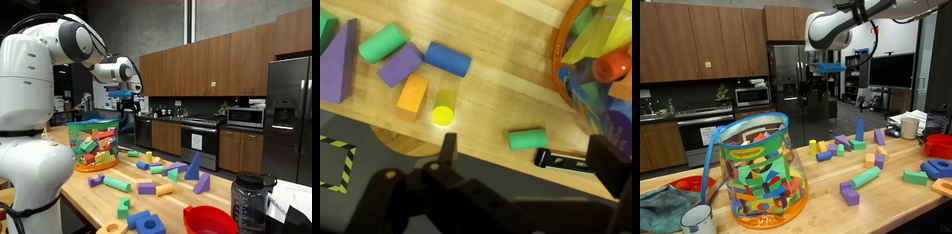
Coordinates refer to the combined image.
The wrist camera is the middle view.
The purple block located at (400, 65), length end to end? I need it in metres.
approximately 0.081 metres

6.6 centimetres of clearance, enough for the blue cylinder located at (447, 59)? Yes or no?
yes

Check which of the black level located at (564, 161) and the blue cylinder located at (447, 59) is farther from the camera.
the black level

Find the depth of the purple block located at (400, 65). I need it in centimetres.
approximately 40.2 centimetres

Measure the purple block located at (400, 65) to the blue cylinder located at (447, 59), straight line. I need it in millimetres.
approximately 81 millimetres

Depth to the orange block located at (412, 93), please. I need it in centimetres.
approximately 42.7 centimetres

